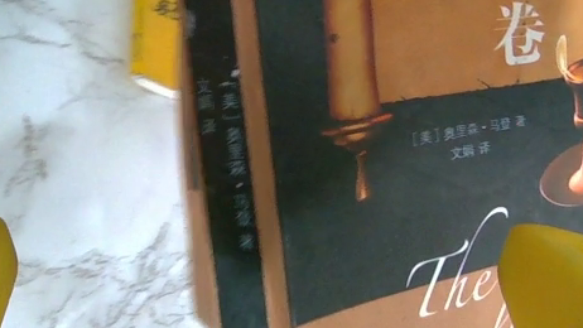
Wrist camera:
Prompt: how much do we translate the arm in the plane normal to the approach direction to target the book at pixel (418,46)
A: 3.5 cm to the left, 2.8 cm up
B: 3.5 cm to the left, 2.8 cm down
C: 3.5 cm to the right, 2.8 cm up
D: 3.5 cm to the right, 2.8 cm down
Response: C

